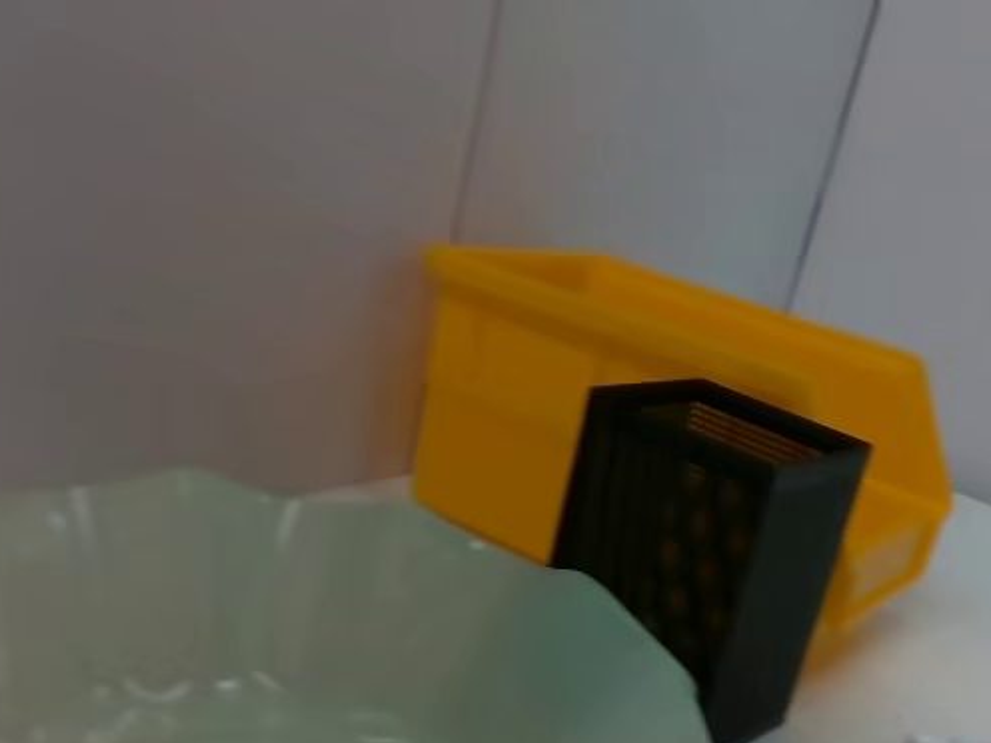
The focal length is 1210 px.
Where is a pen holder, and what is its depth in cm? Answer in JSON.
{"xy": [708, 562], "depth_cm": 37.6}
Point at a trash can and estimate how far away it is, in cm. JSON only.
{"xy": [520, 400], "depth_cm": 51.8}
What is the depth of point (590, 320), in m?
0.484
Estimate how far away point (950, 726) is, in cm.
48.6
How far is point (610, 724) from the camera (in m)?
0.342
